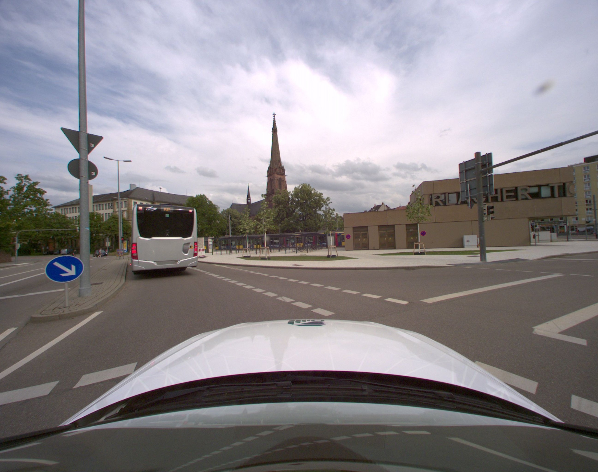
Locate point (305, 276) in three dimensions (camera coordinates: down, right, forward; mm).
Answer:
(1665, 95, 9014)

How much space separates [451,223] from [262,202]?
66.6 feet

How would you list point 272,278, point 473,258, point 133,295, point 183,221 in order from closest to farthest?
1. point 133,295
2. point 272,278
3. point 183,221
4. point 473,258

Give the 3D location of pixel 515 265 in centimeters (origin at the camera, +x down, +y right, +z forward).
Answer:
(145, 1002, 1055)

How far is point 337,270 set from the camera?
10.8 metres

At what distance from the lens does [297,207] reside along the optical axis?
243 feet

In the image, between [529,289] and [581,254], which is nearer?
[529,289]

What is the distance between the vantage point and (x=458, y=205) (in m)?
24.2

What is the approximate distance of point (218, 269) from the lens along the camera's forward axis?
12657 millimetres

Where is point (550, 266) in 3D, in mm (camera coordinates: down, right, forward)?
(1359, 10731, 9708)

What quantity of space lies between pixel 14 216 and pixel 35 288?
167ft

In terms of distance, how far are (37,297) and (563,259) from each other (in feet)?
76.2

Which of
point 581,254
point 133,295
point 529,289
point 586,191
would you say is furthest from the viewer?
point 586,191

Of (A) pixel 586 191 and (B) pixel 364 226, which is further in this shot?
(A) pixel 586 191

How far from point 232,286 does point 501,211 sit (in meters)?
28.0

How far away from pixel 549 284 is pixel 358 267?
648 cm

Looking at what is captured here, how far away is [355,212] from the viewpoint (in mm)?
27221

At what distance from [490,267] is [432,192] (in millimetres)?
17183

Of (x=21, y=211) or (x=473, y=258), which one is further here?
(x=21, y=211)

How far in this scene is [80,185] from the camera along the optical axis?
20.9 feet

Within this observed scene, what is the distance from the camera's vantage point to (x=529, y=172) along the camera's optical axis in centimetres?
2240

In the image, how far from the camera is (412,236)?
25764 millimetres

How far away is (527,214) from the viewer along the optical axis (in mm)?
22446
